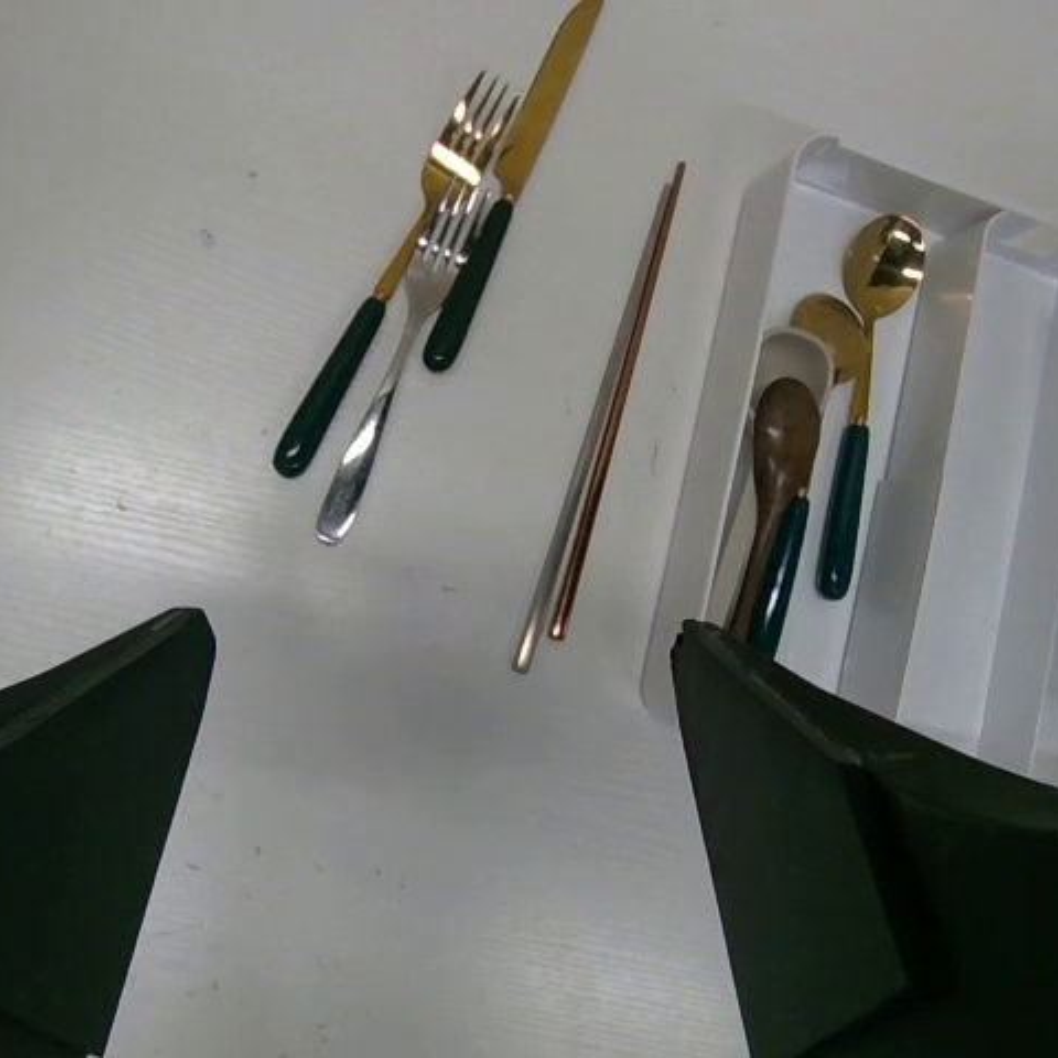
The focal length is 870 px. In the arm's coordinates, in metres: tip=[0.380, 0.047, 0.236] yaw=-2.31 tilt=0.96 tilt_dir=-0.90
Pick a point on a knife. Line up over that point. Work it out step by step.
Knife: pixel (505, 210)
Where the gripper would land: (338, 604)
Gap right in the image ≈ 0.067 m
Gap up in the image ≈ 0.172 m
Image right, in the arm's axes = (cos(yaw), sin(yaw)) = (cos(-2.31), sin(-2.31)) = (-0.674, -0.739)
Image up, in the arm's axes = (-sin(yaw), cos(yaw)) = (0.739, -0.674)
Move = gap right × image right + gap up × image up = 0.067 × (-0.674, -0.739) + 0.172 × (0.739, -0.674) = (0.082, -0.165) m
Goal = tip + move = (0.380, 0.047) + (0.082, -0.165) = (0.462, -0.118) m
Length of the move = √(0.082² + (-0.165)²) = 0.184 m
Lined up already (within 0.02 m)? 0.184 ≥ 0.02, so no
